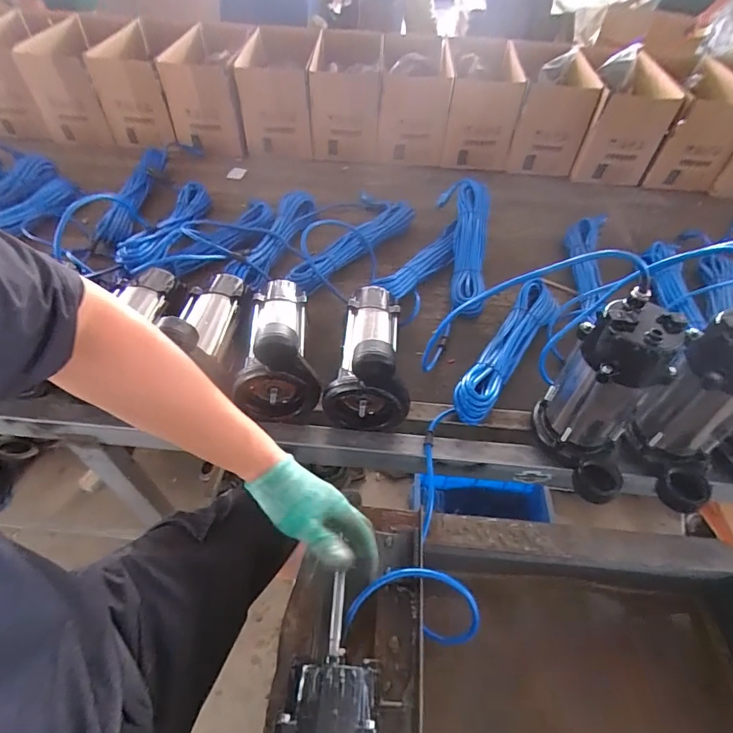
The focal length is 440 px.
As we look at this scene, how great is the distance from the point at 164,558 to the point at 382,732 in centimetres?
29.8

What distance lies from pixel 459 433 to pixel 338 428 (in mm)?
183

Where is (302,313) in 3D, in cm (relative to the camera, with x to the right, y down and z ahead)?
(-10.7, -8.8, 72.5)

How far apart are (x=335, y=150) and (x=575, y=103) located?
0.595m

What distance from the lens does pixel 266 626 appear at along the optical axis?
1160mm

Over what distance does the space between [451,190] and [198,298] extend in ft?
2.029

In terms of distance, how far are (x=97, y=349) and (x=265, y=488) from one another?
0.674ft

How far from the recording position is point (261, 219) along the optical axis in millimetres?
953

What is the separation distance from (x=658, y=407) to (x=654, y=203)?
771 mm

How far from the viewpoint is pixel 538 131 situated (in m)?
1.060

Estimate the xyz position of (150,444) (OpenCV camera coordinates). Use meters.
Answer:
(-0.331, 0.120, 0.669)

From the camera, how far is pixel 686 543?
0.571 metres

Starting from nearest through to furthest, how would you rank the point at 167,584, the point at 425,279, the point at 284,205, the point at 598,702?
1. the point at 167,584
2. the point at 598,702
3. the point at 425,279
4. the point at 284,205

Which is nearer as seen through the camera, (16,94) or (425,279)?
(425,279)

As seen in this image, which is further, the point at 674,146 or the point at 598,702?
the point at 674,146

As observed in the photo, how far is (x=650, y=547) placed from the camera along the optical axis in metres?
0.568

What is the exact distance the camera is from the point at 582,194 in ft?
3.521

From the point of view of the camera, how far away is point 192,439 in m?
0.442

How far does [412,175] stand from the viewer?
1150 mm

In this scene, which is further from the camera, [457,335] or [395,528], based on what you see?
[457,335]

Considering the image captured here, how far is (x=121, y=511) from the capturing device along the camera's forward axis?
1.368 metres

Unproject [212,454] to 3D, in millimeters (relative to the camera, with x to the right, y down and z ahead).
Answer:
(-159, 91, 450)

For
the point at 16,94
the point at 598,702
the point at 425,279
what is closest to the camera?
the point at 598,702
